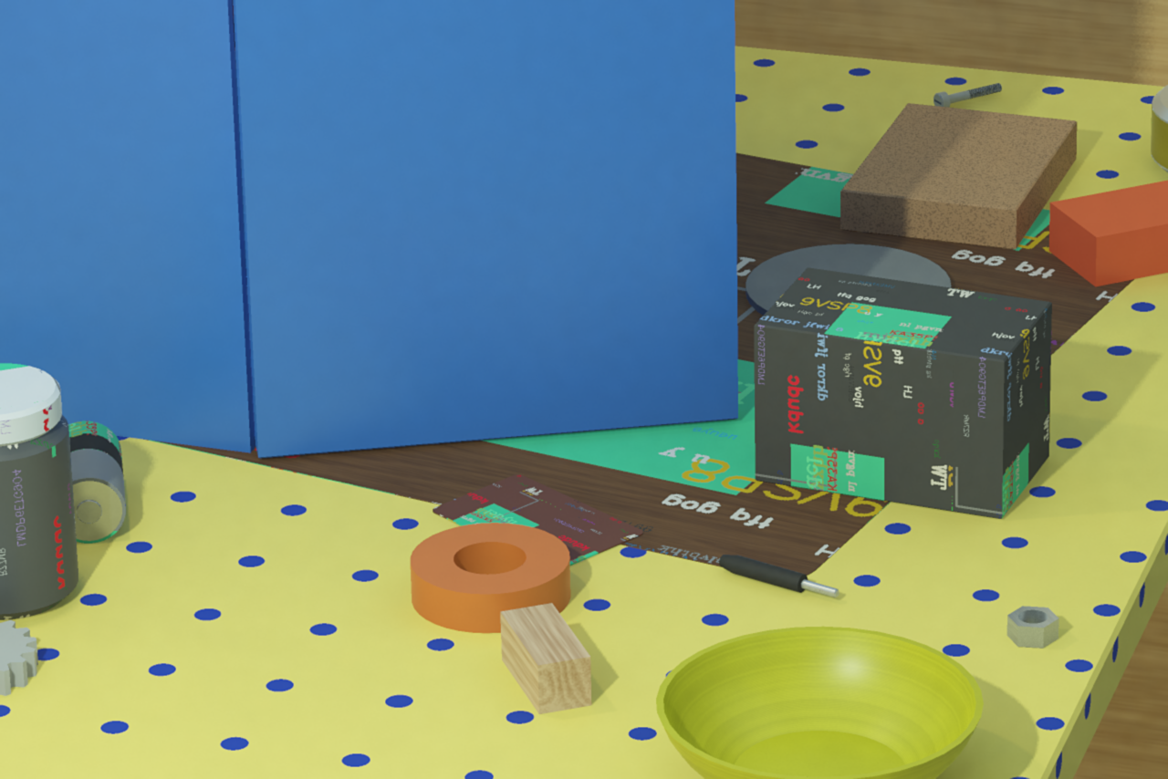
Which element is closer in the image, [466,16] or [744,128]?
[466,16]

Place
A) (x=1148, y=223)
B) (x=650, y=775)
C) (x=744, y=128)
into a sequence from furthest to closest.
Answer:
1. (x=744, y=128)
2. (x=1148, y=223)
3. (x=650, y=775)

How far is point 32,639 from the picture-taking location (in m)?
2.31

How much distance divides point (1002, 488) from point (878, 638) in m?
0.19

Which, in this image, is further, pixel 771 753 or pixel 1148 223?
pixel 1148 223

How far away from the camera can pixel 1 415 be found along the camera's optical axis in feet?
7.59

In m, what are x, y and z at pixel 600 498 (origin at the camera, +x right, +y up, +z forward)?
(0.008, -0.050, 2.452)

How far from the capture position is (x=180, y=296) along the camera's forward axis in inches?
97.70

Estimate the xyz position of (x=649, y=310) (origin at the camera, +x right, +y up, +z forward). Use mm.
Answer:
(30, 36, 2491)

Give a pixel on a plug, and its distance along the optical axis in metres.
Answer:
(773,575), 2.364 metres

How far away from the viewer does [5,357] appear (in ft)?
8.29

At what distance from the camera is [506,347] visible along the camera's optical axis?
8.163 feet

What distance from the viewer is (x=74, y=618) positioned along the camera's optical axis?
7.724 ft

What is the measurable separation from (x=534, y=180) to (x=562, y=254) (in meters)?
0.04

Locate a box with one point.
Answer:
[902, 392]

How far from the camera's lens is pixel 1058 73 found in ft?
10.15

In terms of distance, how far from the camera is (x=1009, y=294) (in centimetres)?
265.2

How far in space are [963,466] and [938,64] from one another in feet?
2.40

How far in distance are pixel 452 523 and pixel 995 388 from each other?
253mm
